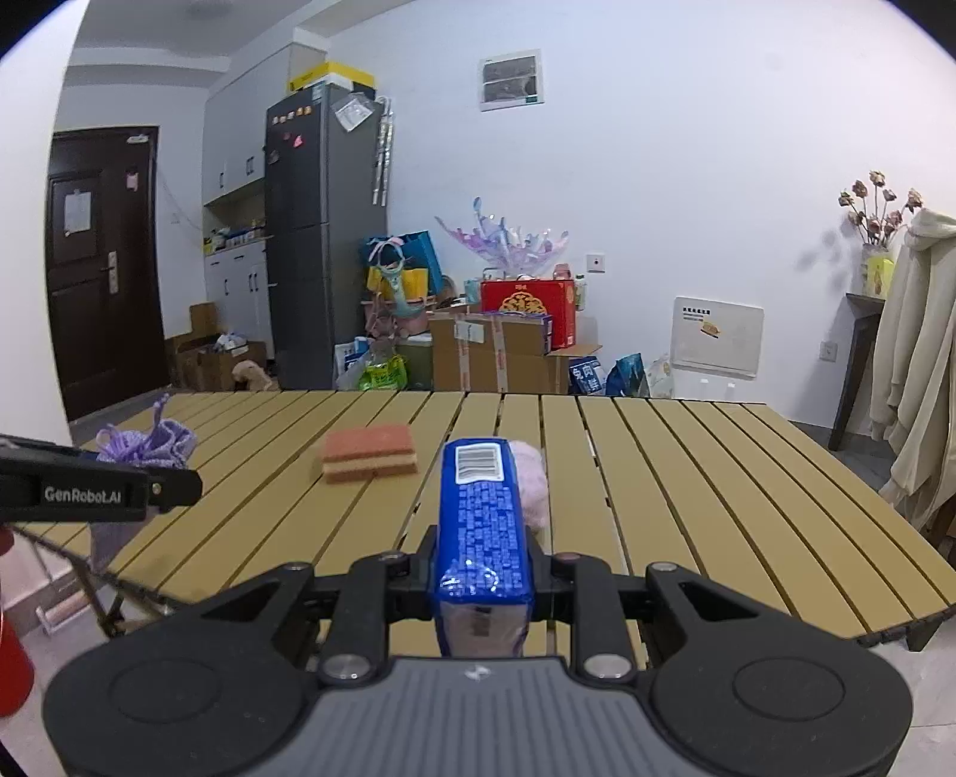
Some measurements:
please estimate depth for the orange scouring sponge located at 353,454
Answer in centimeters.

44.9 centimeters

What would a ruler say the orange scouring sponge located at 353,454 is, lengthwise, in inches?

3.9 inches

